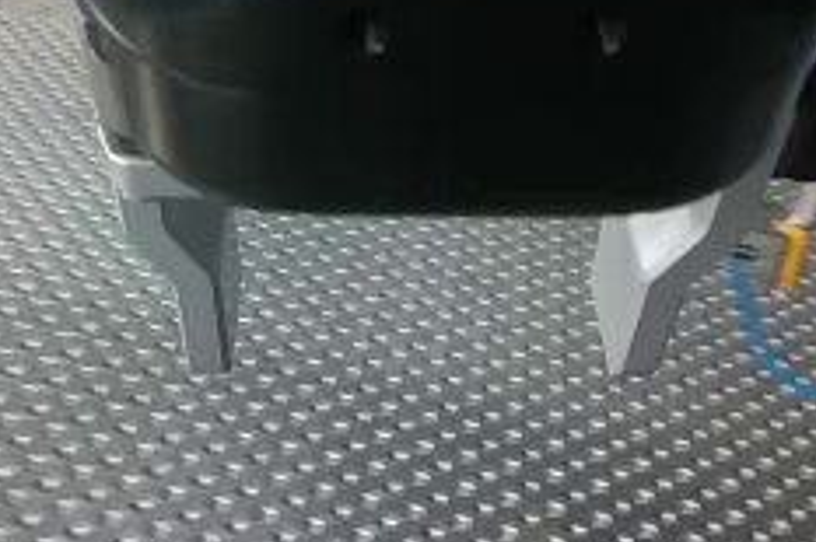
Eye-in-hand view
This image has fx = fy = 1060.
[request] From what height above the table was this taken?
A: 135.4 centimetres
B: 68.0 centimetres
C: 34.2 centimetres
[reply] C
